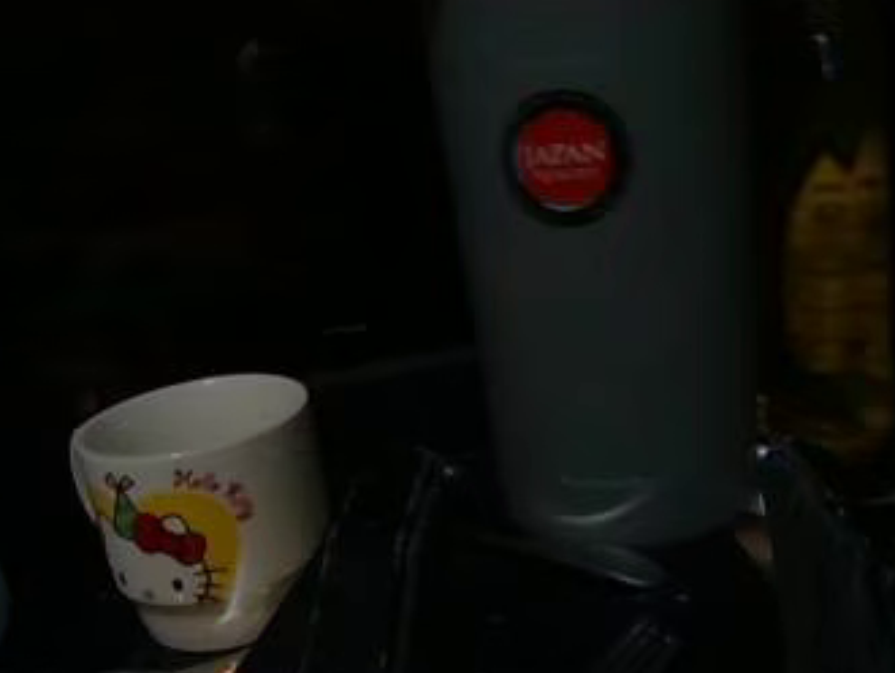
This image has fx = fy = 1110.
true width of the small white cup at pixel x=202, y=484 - 7.8 cm.
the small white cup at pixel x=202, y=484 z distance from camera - 37.3 cm.
